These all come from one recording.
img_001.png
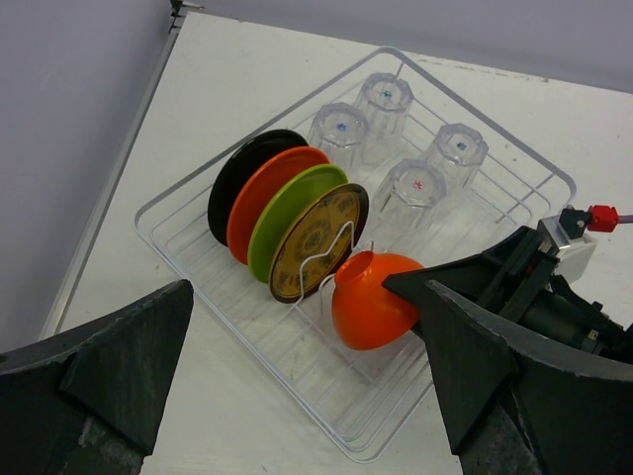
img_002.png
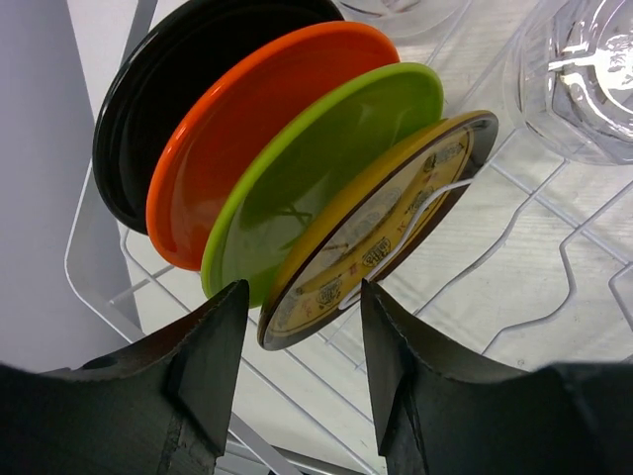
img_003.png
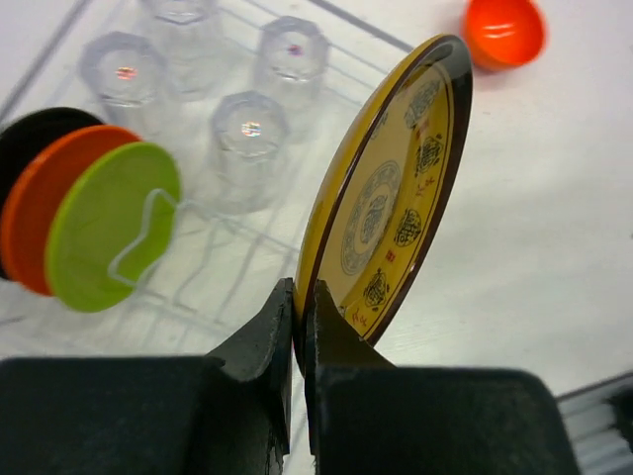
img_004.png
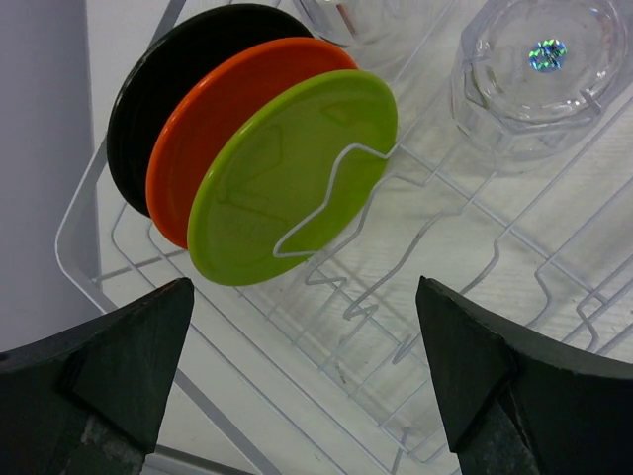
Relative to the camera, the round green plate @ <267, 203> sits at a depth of 8 inches.
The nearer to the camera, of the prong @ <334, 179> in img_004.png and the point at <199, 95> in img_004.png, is the point at <199, 95> in img_004.png.
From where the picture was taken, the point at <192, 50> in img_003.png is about 14 inches away.
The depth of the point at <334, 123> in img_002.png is 6 inches.
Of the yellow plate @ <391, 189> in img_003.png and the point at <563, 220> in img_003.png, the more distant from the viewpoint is the point at <563, 220> in img_003.png.
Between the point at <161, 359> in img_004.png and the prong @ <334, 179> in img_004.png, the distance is 6 inches.
